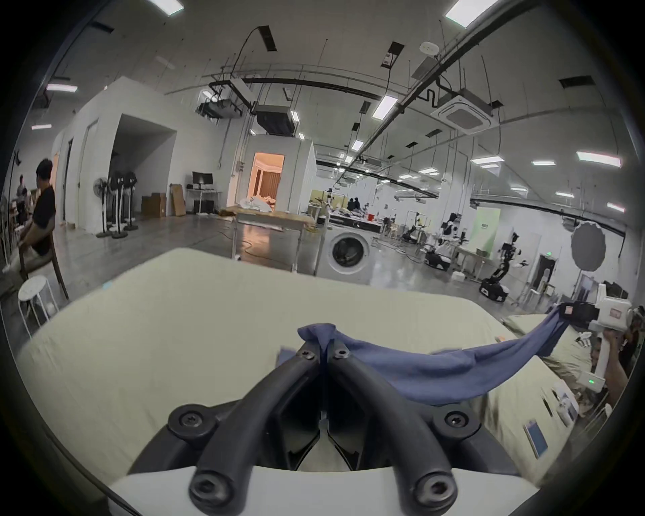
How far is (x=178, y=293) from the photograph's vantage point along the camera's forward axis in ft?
1.815

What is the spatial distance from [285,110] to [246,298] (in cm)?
587.3

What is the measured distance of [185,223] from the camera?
369.4 cm

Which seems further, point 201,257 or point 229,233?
point 229,233

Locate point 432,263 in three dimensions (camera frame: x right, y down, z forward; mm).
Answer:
(2912, 126, 4525)

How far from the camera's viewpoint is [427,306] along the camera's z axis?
0.910 meters

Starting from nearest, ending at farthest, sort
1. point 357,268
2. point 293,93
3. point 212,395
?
point 212,395, point 357,268, point 293,93

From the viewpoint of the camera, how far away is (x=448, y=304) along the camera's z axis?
98.0cm

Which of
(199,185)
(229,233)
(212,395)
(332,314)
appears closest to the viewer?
(212,395)

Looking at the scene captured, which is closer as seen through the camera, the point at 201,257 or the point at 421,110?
the point at 201,257

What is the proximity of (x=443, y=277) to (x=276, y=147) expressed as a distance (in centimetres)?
670.7

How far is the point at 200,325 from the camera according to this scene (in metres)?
0.459

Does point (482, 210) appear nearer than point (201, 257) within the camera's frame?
No

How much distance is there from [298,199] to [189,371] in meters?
6.797

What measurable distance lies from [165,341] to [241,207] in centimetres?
191.0

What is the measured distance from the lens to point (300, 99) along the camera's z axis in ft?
20.008

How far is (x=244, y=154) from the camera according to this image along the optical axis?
591.2 cm

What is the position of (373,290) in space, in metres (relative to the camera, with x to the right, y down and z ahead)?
(0.270, 0.170, 0.992)

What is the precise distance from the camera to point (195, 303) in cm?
54.0

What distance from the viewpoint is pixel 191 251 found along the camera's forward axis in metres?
0.927

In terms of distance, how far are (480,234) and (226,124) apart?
887.1cm

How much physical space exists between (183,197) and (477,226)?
872.2cm

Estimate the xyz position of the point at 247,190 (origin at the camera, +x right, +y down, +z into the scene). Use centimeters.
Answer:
(-282.6, -253.6, 648.1)
